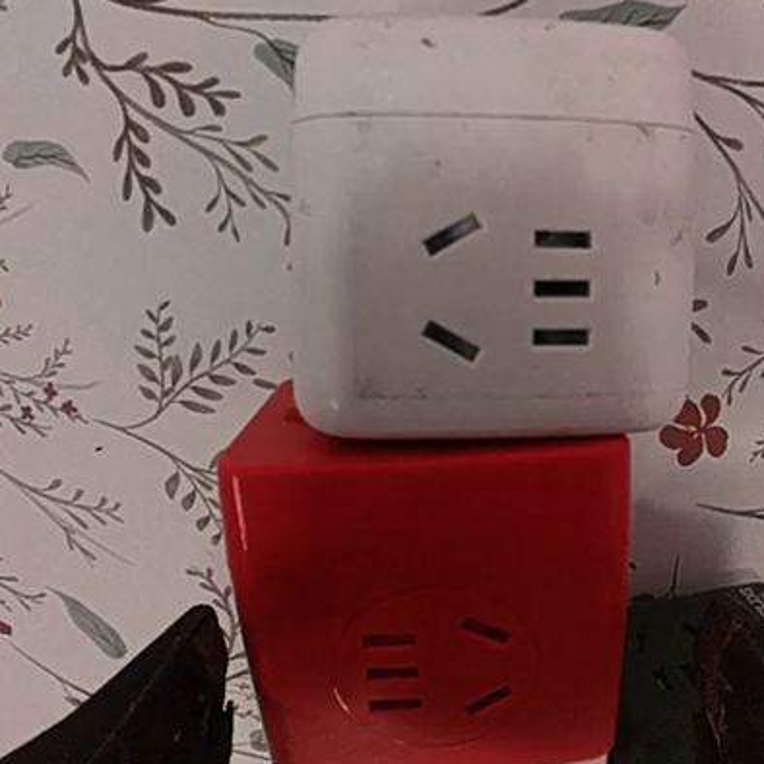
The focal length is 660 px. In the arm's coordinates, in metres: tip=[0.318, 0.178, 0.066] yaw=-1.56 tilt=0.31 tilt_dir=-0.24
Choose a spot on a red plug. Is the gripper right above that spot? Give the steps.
Red plug: at (431, 590)
Going straight down, the gripper lands at: (459, 642)
Gap right in the picture ≈ -0.004 m
Gap up in the picture ≈ 0.013 m
Picture right, in the arm's axes = (cos(yaw), sin(yaw)) = (cos(-1.56), sin(-1.56)) = (0.011, -1.000)
Picture up, in the arm's axes = (-sin(yaw), cos(yaw)) = (1.000, 0.011)
Move = gap right × picture right + gap up × picture up = -0.004 × (0.011, -1.000) + 0.013 × (1.000, 0.011) = (0.013, 0.004) m
New position = tip + move = (0.318, 0.178) + (0.013, 0.004) = (0.331, 0.182) m
Distance to move = √(0.013² + 0.004²) = 0.014 m
Lined up (within 0.02 m)? 0.014 < 0.02, so yes
